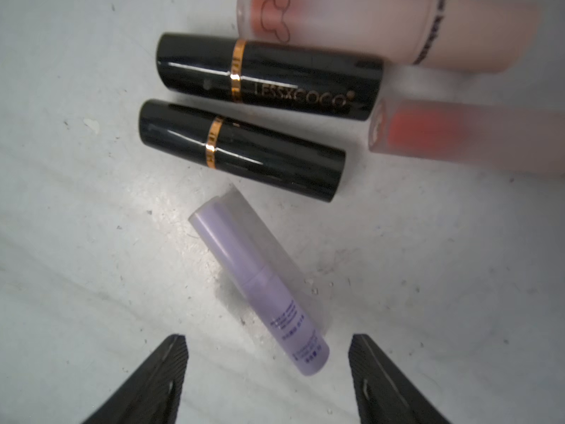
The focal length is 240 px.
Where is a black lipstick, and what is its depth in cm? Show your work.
Position in the image: (240, 71)
Opposite edges: (156, 60), (378, 89)
Size in the image = sqrt((378 - 156)**2 + (89 - 60)**2) = 224 px
Real size ~ 7.8 cm
Depth = focal length * real size / size in the image = 240 * 7.8 / 224 = 8.4 cm
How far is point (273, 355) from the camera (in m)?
0.120
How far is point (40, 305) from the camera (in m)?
0.136
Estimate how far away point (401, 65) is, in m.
0.090
